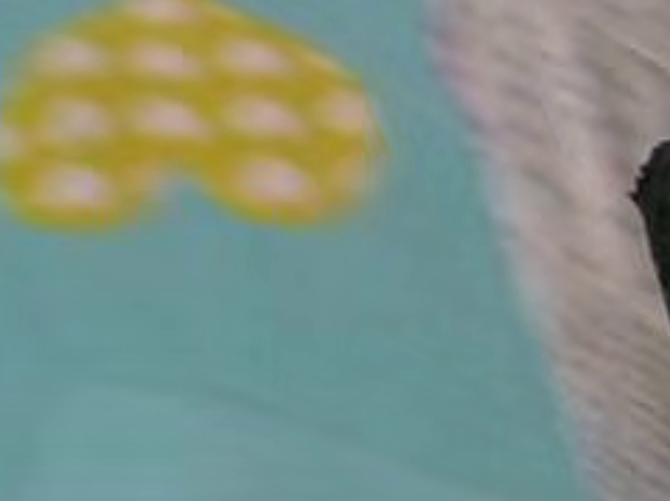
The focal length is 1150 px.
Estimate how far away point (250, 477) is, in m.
0.286
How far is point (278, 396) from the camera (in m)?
0.304
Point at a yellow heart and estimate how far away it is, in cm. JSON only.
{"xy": [166, 85], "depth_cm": 39.1}
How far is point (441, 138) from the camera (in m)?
0.370
